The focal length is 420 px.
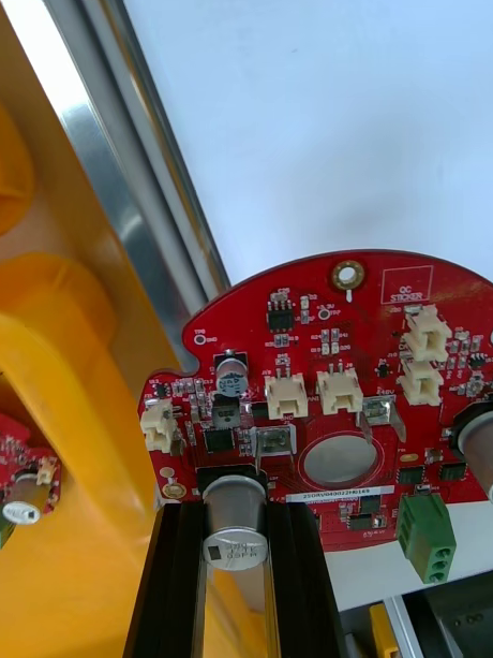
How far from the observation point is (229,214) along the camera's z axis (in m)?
0.156

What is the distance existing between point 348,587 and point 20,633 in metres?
0.206

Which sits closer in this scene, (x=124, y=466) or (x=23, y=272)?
(x=124, y=466)

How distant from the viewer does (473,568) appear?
0.894 ft

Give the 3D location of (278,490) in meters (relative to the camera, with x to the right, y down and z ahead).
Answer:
(0.009, 0.044, 0.116)

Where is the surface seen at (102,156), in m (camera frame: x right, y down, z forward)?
(-0.041, -0.049, 0.118)

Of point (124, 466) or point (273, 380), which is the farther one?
point (124, 466)

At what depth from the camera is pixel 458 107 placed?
0.146m

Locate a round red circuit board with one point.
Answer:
(332,413)

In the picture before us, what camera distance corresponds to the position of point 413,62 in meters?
0.139

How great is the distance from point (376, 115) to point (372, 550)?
0.236 metres

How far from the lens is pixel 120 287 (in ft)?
0.553

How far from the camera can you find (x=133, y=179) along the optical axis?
0.124 metres

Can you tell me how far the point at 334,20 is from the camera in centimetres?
13.1

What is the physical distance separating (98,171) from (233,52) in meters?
0.060

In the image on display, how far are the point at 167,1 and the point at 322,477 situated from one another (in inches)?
5.81

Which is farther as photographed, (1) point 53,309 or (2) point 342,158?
(2) point 342,158

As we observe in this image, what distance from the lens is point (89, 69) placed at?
112 mm
